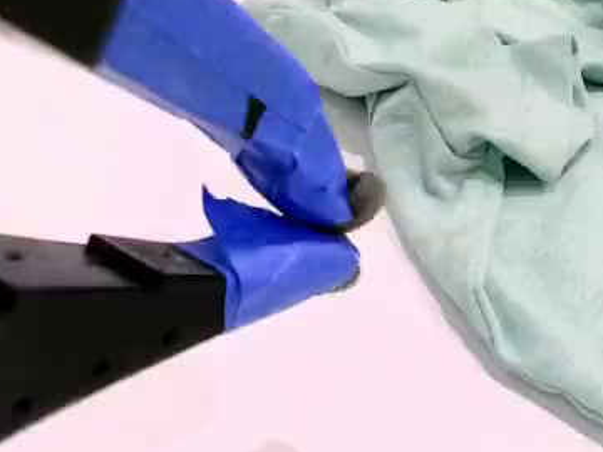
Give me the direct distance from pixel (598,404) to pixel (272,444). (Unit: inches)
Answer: ~3.2 in.
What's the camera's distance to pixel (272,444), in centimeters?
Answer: ~17.2 cm.
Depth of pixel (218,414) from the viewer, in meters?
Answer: ~0.181 m.
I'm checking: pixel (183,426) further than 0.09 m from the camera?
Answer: Yes.
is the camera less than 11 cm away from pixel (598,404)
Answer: No.
